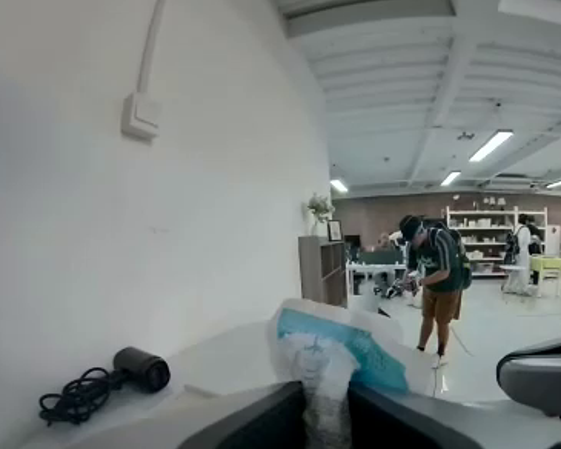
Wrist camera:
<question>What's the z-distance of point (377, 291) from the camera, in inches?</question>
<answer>roughly 168.3 in</answer>
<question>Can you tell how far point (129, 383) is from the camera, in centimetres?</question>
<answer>roughly 38.8 cm</answer>
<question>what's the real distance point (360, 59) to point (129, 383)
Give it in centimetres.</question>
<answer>roughly 252.6 cm</answer>
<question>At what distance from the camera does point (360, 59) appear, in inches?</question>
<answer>roughly 72.9 in</answer>
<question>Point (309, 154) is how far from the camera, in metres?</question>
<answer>roughly 1.747 m</answer>
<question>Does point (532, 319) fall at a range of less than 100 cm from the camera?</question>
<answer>no</answer>
